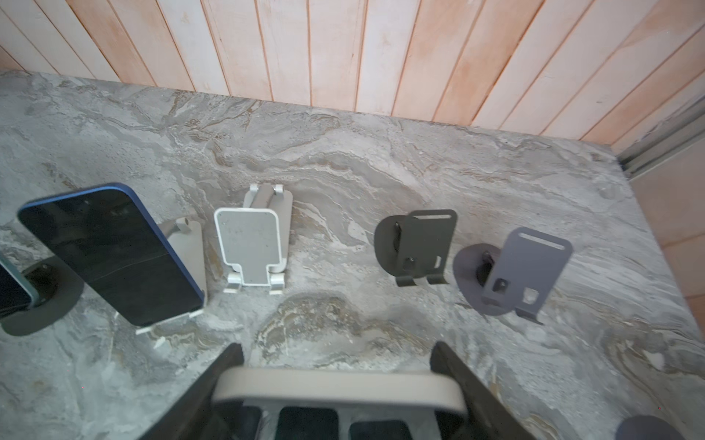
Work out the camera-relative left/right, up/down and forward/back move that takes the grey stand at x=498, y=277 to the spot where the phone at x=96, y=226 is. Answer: 350 millimeters to the left, 52 millimeters up, 67 millimeters back
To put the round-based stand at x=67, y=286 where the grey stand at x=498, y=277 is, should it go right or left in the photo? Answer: right
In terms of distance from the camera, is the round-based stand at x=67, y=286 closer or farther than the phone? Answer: farther
